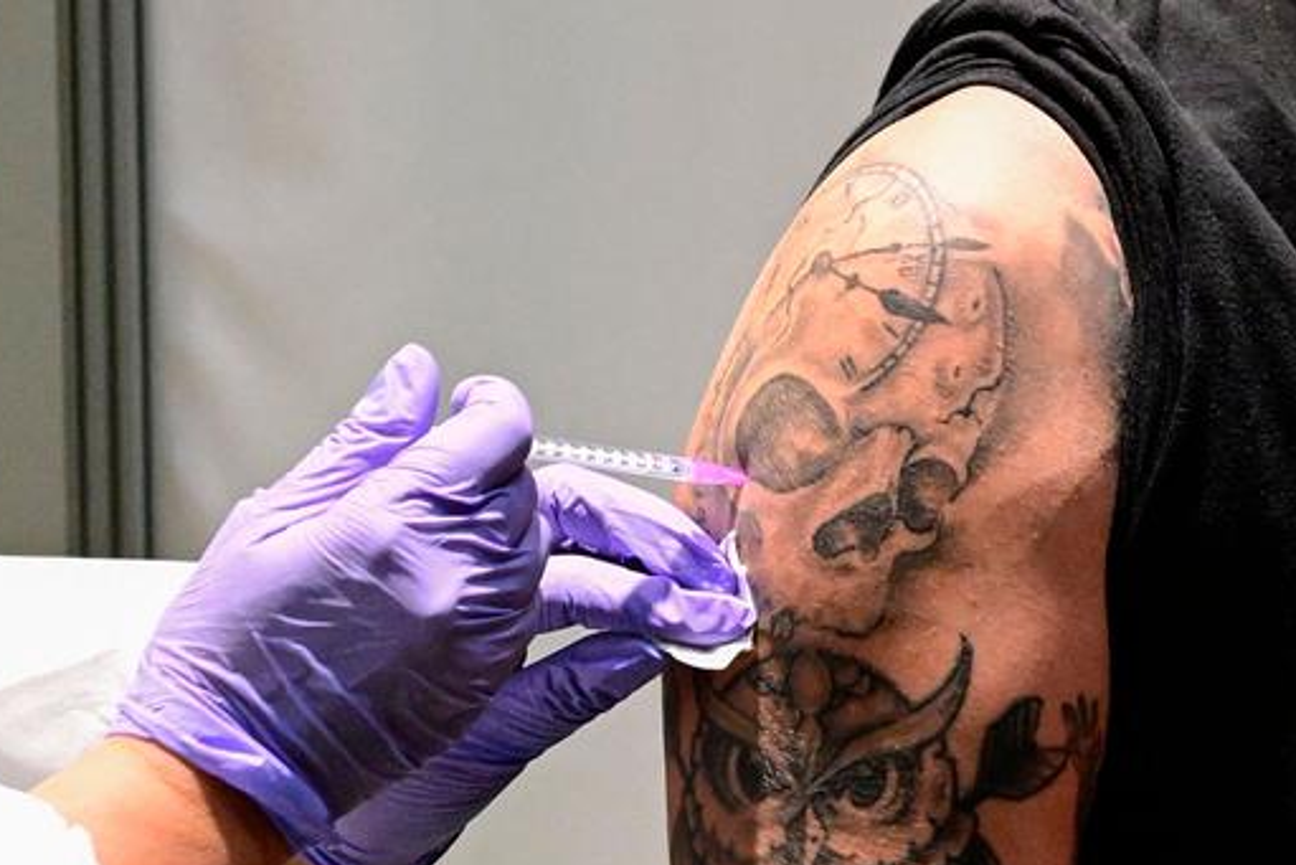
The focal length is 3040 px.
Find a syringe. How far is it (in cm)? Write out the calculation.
Location: (635, 462)
Edges: (533, 447), (746, 478)
Apparent size = √((746 − 533)² + (478 − 447)²) = 215 px
True size ≈ 6.5 cm
Distance from the camera = focal length × true size ÷ apparent size = 3040 × 6.5 ÷ 215 = 91.9 cm
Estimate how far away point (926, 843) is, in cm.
80.6
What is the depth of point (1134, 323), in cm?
81.8
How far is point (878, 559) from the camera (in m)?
0.809
